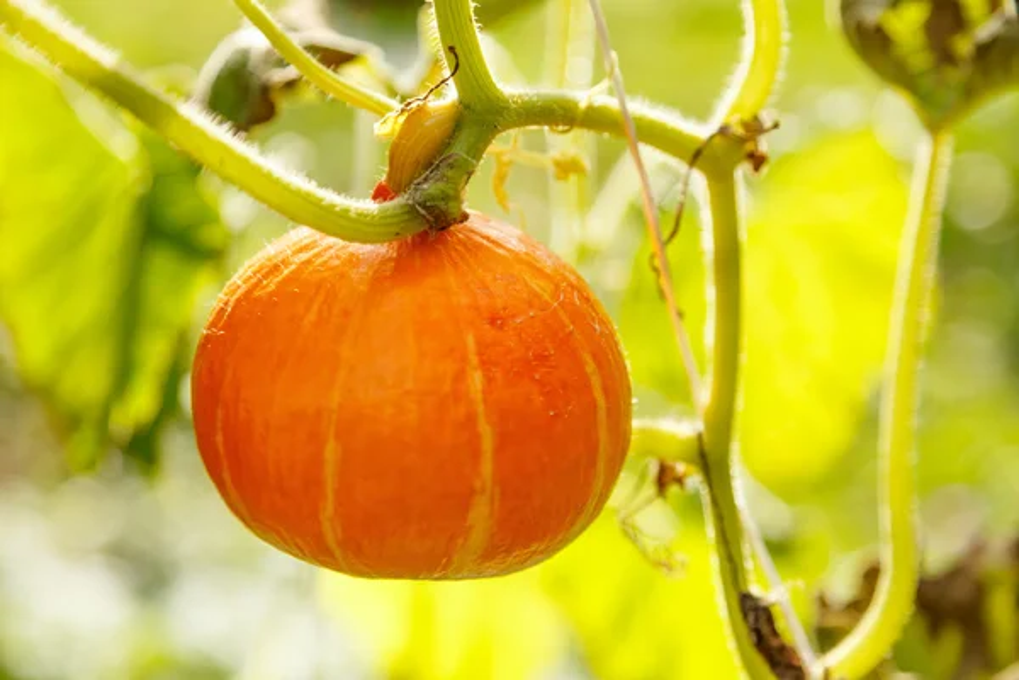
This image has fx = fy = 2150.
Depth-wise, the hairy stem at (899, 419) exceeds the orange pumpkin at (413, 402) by 192 mm.
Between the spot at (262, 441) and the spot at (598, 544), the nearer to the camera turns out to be the spot at (262, 441).
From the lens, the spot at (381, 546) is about 739 mm away.
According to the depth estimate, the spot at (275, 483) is 742 mm from the camera.
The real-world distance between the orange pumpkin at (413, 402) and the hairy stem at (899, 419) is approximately 277 mm.
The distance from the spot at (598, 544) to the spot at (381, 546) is 441 mm.
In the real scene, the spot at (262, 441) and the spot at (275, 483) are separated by 15 mm, point to point.
